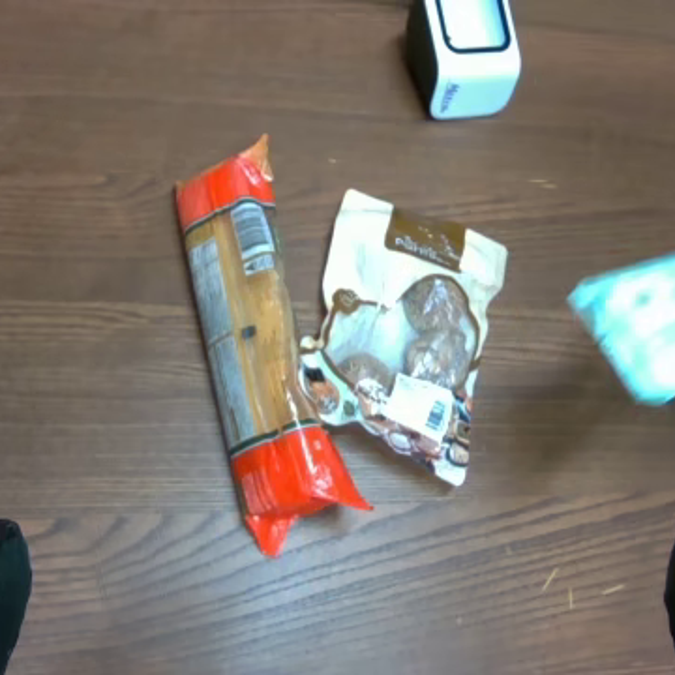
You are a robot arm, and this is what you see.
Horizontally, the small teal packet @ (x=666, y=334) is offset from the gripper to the right.
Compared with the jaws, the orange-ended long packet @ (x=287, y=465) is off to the left.
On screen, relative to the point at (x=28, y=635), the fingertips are higher.
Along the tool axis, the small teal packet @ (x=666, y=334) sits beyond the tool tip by 24.2 centimeters.
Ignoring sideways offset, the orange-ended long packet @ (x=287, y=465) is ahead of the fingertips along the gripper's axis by 24.3 centimeters.
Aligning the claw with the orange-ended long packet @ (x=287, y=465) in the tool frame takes 3.2 centimeters to the left and 17.2 centimeters down.
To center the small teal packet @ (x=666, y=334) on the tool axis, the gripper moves 18.8 centimeters to the right and 7.8 centimeters down.
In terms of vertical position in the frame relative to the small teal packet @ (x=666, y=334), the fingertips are further down.
